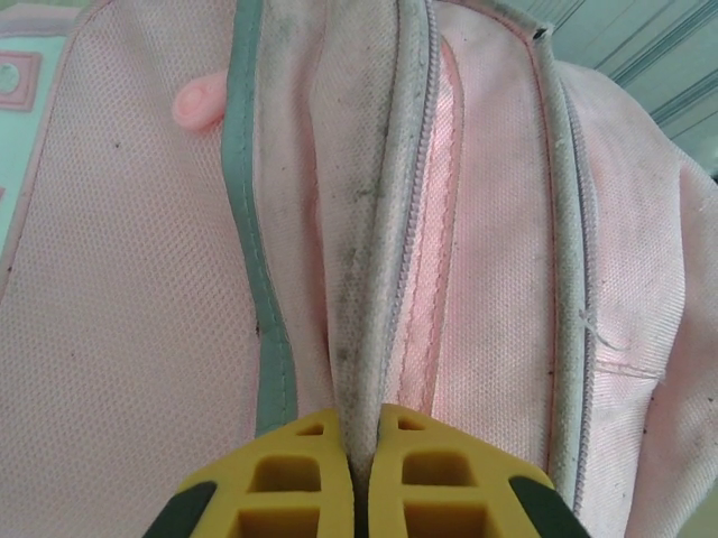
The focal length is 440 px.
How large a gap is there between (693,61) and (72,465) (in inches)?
27.97

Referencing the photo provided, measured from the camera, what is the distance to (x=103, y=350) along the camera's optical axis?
196 mm

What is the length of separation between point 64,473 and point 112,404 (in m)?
0.03

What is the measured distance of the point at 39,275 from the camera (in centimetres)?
20.3

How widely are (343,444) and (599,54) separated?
0.68 m

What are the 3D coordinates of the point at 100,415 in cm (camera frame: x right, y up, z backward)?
(-11.2, -6.4, -19.1)

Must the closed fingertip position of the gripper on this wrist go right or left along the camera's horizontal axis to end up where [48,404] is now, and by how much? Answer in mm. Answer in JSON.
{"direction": "left", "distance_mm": 136}

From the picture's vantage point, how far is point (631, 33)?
0.55m

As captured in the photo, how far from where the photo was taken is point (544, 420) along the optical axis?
15.9cm

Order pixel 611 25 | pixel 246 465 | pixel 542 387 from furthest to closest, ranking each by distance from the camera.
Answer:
pixel 611 25 > pixel 542 387 > pixel 246 465

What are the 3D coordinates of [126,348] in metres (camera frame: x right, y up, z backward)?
(-0.102, -0.035, -0.195)

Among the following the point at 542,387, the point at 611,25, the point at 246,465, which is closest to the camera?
the point at 246,465

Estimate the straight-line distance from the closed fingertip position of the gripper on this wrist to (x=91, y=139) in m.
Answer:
0.20

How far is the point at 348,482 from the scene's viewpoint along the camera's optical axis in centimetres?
6.2

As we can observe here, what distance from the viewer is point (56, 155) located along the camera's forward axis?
21.2 centimetres

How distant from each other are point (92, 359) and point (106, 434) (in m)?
0.03

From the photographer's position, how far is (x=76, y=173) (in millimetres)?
211

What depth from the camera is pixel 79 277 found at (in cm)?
20.3

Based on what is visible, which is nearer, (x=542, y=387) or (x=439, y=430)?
(x=439, y=430)

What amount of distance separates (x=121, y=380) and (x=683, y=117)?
2.263ft

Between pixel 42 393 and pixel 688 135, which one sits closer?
pixel 42 393

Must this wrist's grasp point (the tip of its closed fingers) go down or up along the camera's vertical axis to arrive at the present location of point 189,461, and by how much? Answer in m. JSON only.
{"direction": "down", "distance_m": 0.047}

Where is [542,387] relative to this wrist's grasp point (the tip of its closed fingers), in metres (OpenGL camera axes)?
(0.067, -0.009, -0.067)

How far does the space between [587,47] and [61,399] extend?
69.0cm

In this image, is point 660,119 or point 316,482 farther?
point 660,119

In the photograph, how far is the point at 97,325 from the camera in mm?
198

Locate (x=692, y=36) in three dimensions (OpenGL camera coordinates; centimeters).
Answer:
(39.6, 27.3, -51.1)
